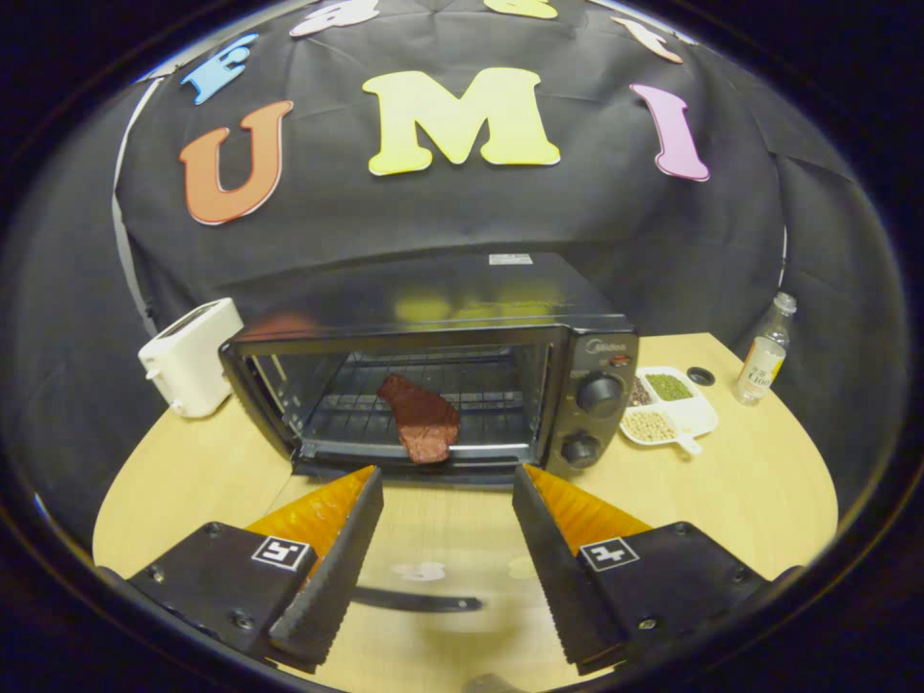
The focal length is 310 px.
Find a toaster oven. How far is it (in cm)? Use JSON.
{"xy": [494, 328], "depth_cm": 19.1}
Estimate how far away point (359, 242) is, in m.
0.53
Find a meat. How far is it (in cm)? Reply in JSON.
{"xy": [425, 415], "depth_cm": 30.0}
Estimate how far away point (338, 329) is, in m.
0.21
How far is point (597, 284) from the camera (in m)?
0.57
